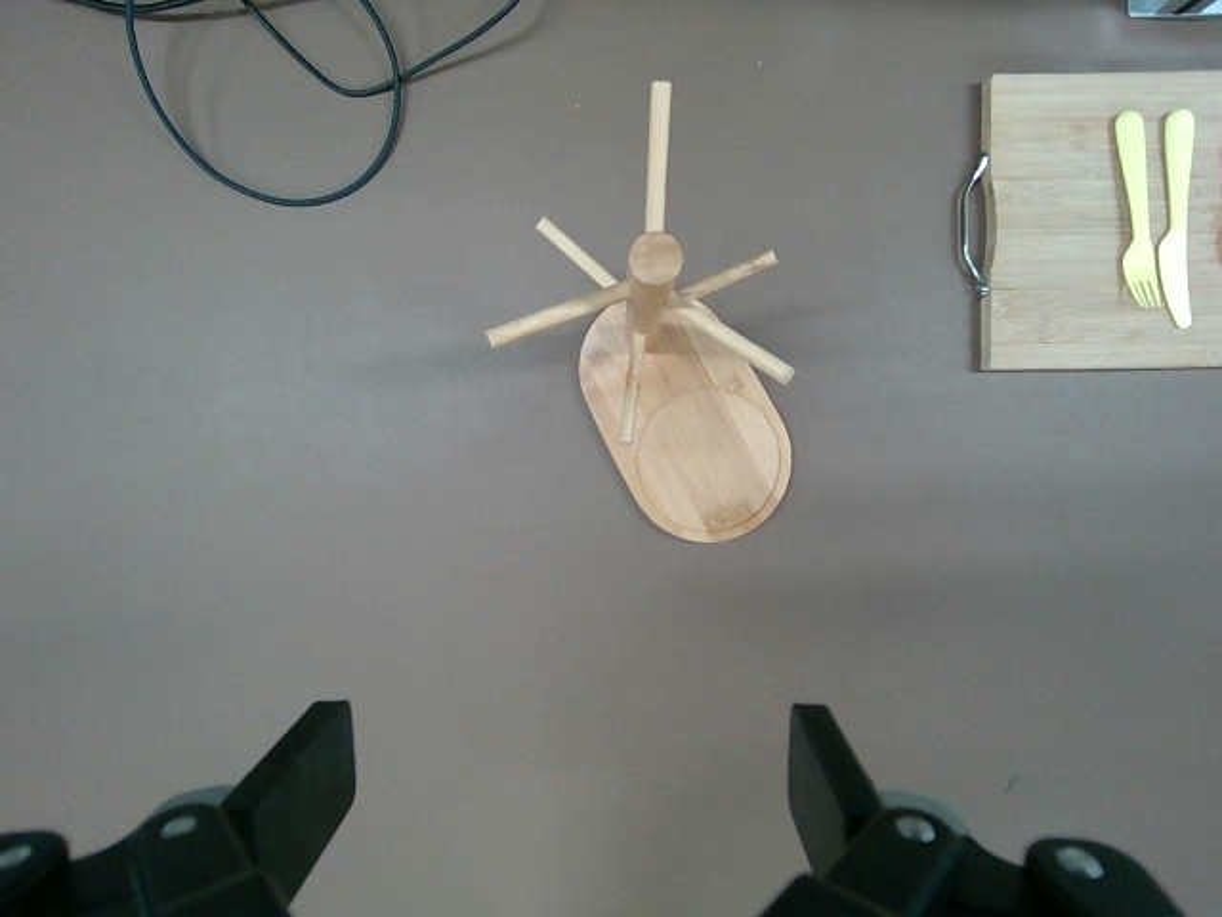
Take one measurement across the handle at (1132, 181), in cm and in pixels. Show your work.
True span ≈ 10.0 cm
Edge pixels: (1129, 111), (1136, 237)
Span in pixels = sqrt((1136 - 1129)^2 + (237 - 111)^2) = 126 px
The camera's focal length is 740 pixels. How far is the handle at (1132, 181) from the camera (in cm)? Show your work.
Depth = focal length * true span / span in pixels = 740 * 10.0 / 126 = 58.7 cm
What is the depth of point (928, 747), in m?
0.639
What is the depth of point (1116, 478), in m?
0.628
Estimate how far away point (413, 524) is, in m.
0.627
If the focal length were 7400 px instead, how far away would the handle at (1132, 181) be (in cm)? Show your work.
Depth = focal length * true span / span in pixels = 7400 * 10.0 / 126 = 587.3 cm
